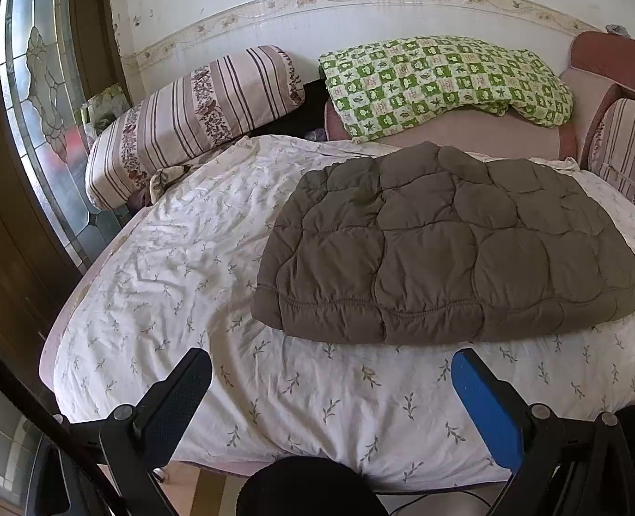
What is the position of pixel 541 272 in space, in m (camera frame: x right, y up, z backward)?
(0.230, -0.013, -0.226)

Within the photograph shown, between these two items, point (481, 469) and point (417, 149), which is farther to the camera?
point (417, 149)

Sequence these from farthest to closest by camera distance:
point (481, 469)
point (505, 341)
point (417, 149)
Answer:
point (417, 149)
point (505, 341)
point (481, 469)

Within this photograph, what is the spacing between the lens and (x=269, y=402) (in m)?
0.255

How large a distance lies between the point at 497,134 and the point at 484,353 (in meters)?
0.671

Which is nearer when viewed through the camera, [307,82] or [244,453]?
[244,453]

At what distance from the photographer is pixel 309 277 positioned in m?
0.279

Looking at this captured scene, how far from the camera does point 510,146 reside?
633mm

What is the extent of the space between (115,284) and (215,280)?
0.762ft

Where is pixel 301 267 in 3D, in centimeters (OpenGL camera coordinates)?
(-1.7, -0.9, -28.9)

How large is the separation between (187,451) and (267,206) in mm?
449

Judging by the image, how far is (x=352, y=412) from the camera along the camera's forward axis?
23.8 cm

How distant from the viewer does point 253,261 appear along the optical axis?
0.431 meters

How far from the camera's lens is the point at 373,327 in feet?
0.825

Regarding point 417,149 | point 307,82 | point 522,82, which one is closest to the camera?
point 417,149

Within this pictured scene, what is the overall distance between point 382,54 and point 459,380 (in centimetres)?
78.7

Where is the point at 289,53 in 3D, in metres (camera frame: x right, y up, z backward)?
(-0.111, 0.741, -0.835)

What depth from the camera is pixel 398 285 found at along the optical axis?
25.5 centimetres

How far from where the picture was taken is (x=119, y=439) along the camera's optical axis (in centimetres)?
5.0

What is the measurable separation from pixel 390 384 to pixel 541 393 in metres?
0.167

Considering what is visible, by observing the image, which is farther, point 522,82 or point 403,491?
point 522,82

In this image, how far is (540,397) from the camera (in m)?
0.197

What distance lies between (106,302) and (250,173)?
468 millimetres
